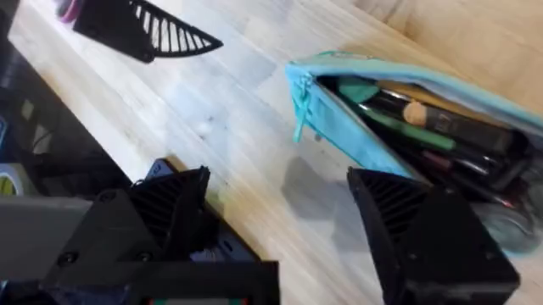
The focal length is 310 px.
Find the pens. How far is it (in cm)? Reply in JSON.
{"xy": [424, 119], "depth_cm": 27.0}
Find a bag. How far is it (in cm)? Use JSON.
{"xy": [407, 127], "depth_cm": 27.4}
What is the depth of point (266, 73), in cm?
36.4
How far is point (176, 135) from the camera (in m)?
0.425
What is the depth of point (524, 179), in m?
0.242
